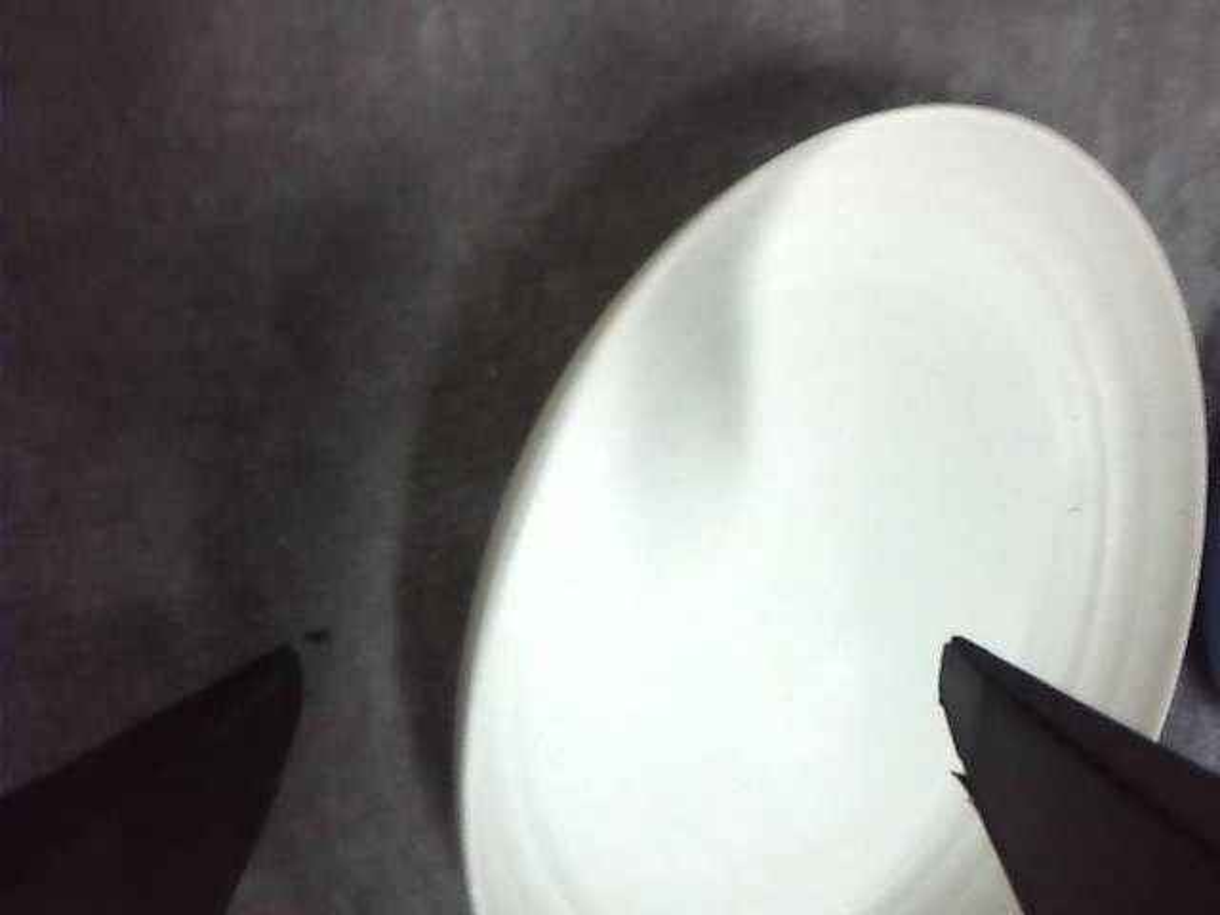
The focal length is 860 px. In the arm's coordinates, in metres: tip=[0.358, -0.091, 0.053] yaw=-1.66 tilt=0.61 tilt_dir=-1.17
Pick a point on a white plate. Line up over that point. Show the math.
White plate: at (883, 418)
Where the gripper would land: (544, 621)
Gap right in the image ≈ 0.084 m
Gap up in the image ≈ 0.033 m
Image right, in the arm's axes = (cos(yaw), sin(yaw)) = (cos(-1.66), sin(-1.66)) = (-0.089, -0.996)
Image up, in the arm's axes = (-sin(yaw), cos(yaw)) = (0.996, -0.089)
Move = gap right × image right + gap up × image up = 0.084 × (-0.089, -0.996) + 0.033 × (0.996, -0.089) = (0.025, -0.087) m
New position = tip + move = (0.358, -0.091) + (0.025, -0.087) = (0.383, -0.178) m
Distance to move = √(0.025² + (-0.087)²) = 0.091 m
Lined up already (within 0.02 m)? 0.091 ≥ 0.02, so no
